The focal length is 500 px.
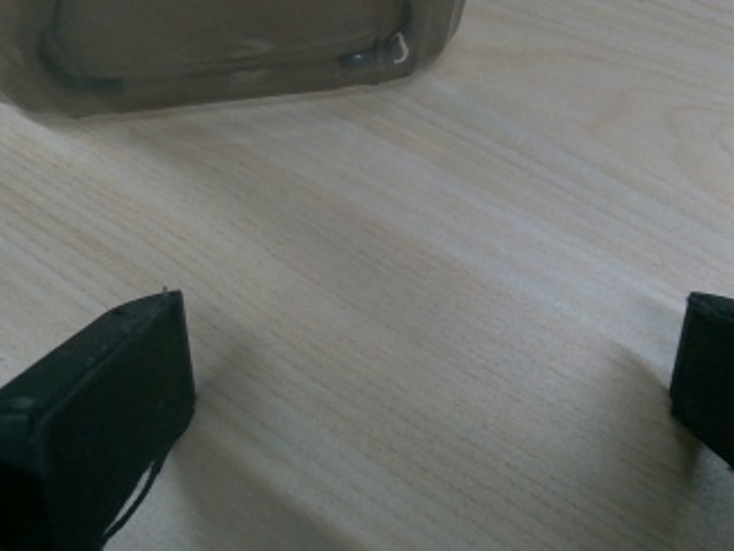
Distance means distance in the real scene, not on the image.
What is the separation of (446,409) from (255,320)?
4.3 cm

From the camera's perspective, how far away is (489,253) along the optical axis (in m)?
0.11

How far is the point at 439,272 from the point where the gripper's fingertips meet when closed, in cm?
0.8

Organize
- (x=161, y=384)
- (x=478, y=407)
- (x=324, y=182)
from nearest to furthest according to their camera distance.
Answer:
(x=161, y=384) < (x=478, y=407) < (x=324, y=182)

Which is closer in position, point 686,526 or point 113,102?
point 686,526

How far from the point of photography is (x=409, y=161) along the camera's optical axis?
123 mm

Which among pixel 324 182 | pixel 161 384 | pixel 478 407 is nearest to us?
pixel 161 384

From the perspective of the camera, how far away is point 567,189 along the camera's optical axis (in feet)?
0.39

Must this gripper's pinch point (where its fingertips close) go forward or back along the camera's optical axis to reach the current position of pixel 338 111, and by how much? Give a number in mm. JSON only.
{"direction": "forward", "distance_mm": 19}

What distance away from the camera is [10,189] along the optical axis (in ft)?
0.41

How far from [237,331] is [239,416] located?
0.02 metres

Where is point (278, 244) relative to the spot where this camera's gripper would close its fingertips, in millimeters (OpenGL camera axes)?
(-33, 13, -2)

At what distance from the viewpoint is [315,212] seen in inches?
4.61

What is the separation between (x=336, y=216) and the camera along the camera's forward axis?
0.382 feet

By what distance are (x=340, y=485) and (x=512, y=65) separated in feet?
0.38

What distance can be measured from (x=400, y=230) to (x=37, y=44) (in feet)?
0.29

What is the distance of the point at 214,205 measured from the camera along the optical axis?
0.390 ft

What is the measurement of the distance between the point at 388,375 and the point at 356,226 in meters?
0.04

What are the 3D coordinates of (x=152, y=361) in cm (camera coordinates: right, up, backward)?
(-3.1, -1.2, -7.2)

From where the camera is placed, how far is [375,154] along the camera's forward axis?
0.12m

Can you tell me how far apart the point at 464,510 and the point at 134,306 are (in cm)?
6.5

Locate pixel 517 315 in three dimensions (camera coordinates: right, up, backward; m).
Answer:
(0.032, -0.008, -0.104)

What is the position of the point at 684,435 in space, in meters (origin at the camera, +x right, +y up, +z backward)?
(0.060, -0.030, -0.091)

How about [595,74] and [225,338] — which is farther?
[595,74]

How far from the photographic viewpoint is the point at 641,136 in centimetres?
12.4

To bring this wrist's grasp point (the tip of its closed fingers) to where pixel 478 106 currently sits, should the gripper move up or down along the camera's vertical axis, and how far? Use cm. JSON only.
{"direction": "up", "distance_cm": 5.1}

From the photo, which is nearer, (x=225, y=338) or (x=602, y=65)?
(x=225, y=338)
